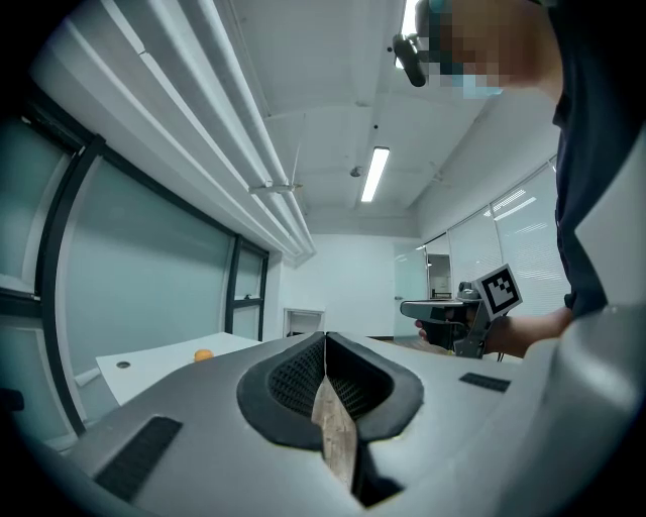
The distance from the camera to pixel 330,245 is 375 centimeters.
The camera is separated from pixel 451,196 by 238 centimeters.
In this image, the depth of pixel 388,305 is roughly 334 centimeters.
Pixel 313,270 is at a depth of 364 centimeters.
